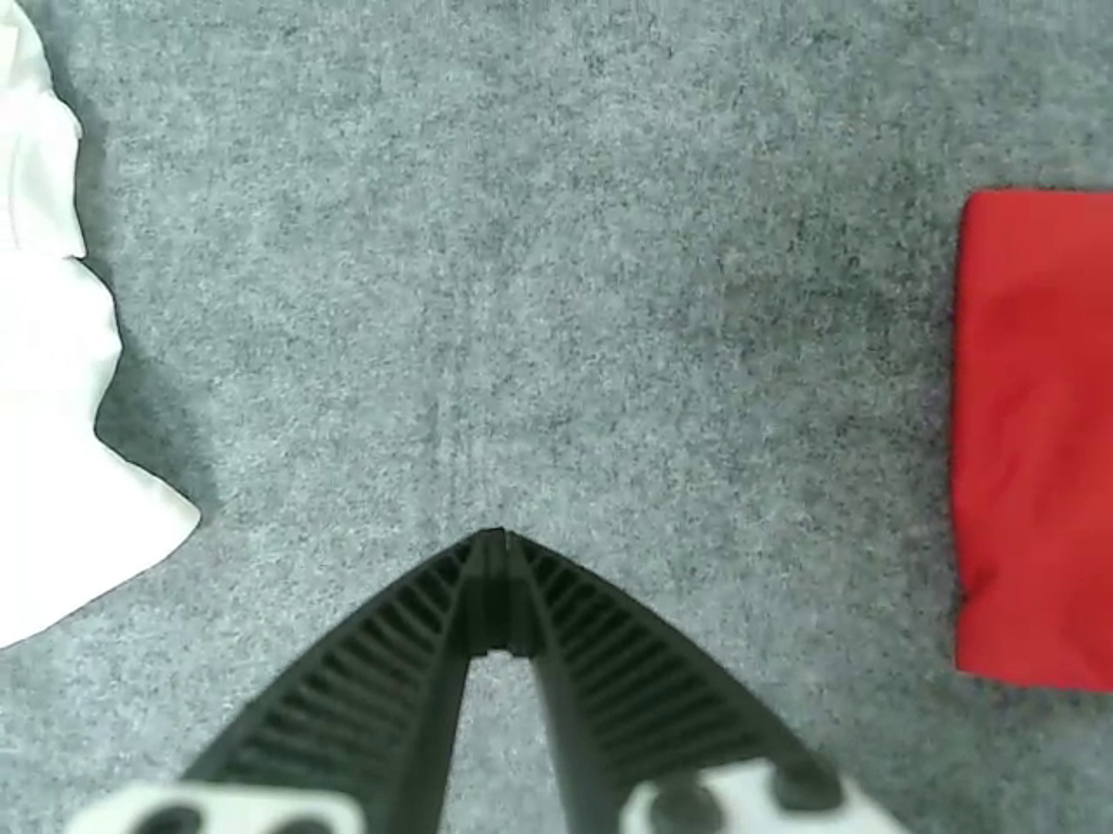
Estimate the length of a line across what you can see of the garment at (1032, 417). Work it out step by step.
Real size: about 15.0 cm
Edges: (1032, 191), (1032, 683)
Size in the image = 683 - 191 = 492 px
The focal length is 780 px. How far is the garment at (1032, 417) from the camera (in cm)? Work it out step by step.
Depth = focal length * real size / size in the image = 780 * 15.0 / 492 = 23.8 cm
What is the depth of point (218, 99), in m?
0.266
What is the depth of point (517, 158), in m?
0.258
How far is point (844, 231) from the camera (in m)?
0.251
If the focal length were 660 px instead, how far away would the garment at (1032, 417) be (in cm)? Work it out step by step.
Depth = focal length * real size / size in the image = 660 * 15.0 / 492 = 20.1 cm
